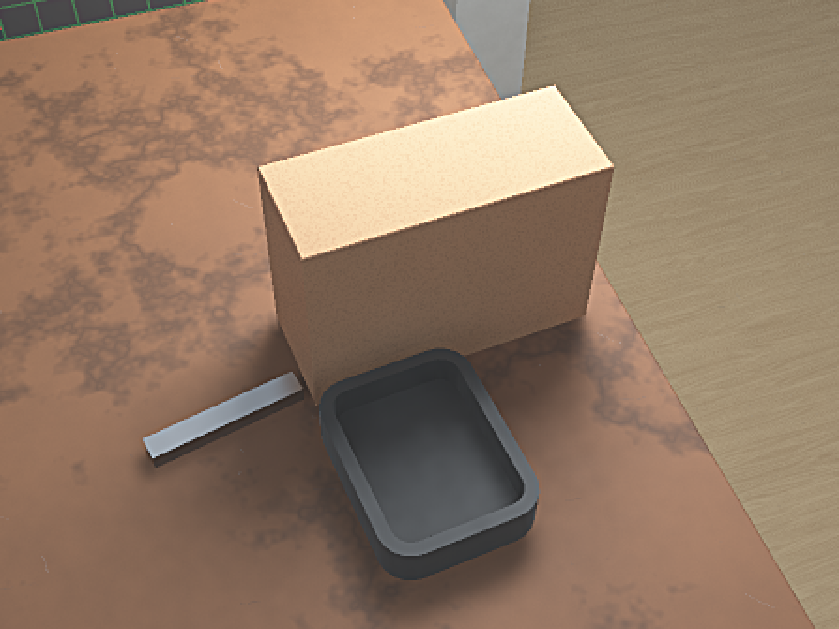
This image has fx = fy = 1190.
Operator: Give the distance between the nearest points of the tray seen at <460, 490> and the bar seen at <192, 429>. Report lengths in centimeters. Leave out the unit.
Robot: 2.2
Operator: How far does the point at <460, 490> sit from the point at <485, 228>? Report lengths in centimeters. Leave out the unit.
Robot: 16.5
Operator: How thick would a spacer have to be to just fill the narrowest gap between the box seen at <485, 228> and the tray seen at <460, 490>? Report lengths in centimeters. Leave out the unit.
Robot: 0.7
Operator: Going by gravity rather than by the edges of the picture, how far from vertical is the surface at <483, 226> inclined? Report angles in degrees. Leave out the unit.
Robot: 0
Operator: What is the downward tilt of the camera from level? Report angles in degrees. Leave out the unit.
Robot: 51
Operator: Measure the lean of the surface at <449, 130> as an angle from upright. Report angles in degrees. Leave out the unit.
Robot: 90
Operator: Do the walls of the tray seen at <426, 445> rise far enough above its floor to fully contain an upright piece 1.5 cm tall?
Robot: yes
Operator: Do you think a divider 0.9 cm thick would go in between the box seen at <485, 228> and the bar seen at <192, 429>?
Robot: no
